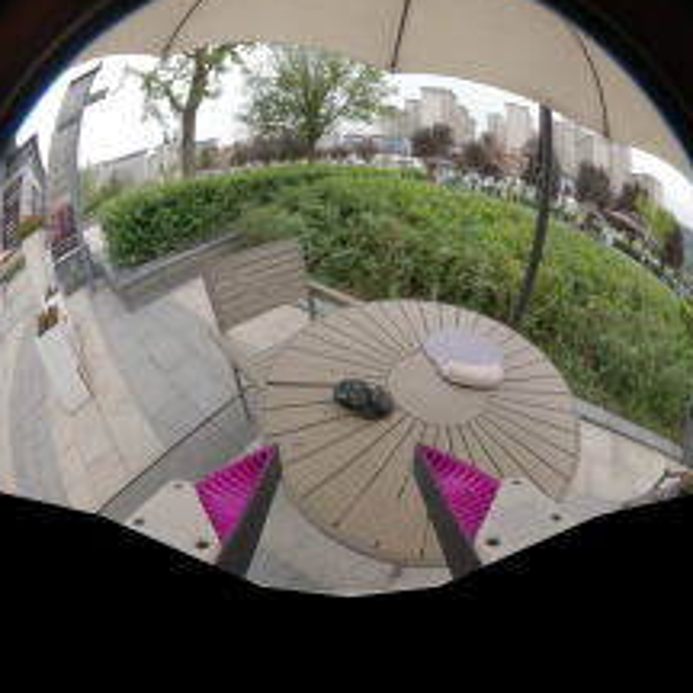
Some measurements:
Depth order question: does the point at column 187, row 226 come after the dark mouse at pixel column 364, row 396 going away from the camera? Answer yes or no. yes
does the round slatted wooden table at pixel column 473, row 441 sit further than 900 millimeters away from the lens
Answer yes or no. no
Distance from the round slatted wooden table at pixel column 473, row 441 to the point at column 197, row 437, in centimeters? Roughly 137.8 centimeters in a straight line.
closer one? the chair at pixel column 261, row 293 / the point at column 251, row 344 The chair at pixel column 261, row 293 is closer to the camera.
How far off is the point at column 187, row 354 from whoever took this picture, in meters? 1.856 meters or so.
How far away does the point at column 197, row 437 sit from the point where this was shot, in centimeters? Depth: 131.7 centimeters.
